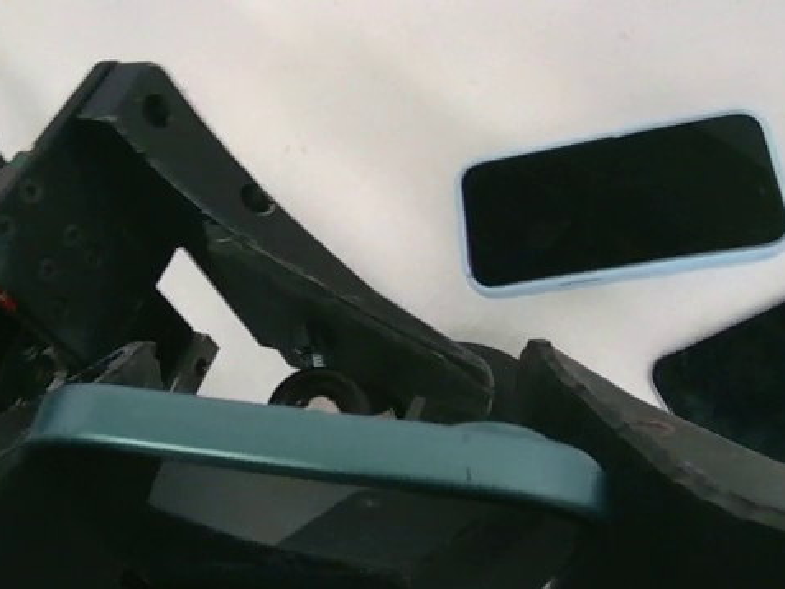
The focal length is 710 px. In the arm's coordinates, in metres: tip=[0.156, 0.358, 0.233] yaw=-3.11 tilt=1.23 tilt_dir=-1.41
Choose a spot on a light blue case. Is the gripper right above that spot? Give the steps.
Light blue case: at (751, 254)
Where the gripper would land: (500, 442)
Offset right in the picture ≈ 0.122 m
Offset up in the picture ≈ 0.080 m
Picture right, in the arm's axes = (cos(yaw), sin(yaw)) = (cos(-3.11), sin(-3.11)) = (-1.000, -0.032)
Picture up, in the arm's axes = (-sin(yaw), cos(yaw)) = (0.032, -1.000)
Move = offset right × picture right + offset up × picture up = 0.122 × (-1.000, -0.032) + 0.080 × (0.032, -1.000) = (-0.119, -0.084) m
Target = tip + move = (0.156, 0.358) + (-0.119, -0.084) = (0.037, 0.274) m
Distance to move = √((-0.119)² + (-0.084)²) = 0.146 m
Lined up (within 0.02 m)? 0.146 ≥ 0.02, so no
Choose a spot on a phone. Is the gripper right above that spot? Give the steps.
Phone: at (650, 201)
Where the gripper would land: (500, 442)
Offset right in the picture ≈ 0.082 m
Offset up in the picture ≈ 0.112 m
Picture right, in the arm's axes = (cos(yaw), sin(yaw)) = (cos(-3.11), sin(-3.11)) = (-1.000, -0.032)
Picture up, in the arm's axes = (-sin(yaw), cos(yaw)) = (0.032, -1.000)
Move = offset right × picture right + offset up × picture up = 0.082 × (-1.000, -0.032) + 0.112 × (0.032, -1.000) = (-0.078, -0.115) m
Target = tip + move = (0.156, 0.358) + (-0.078, -0.115) = (0.078, 0.243) m
Distance to move = √((-0.078)² + (-0.115)²) = 0.139 m
Lined up (within 0.02 m)? 0.139 ≥ 0.02, so no
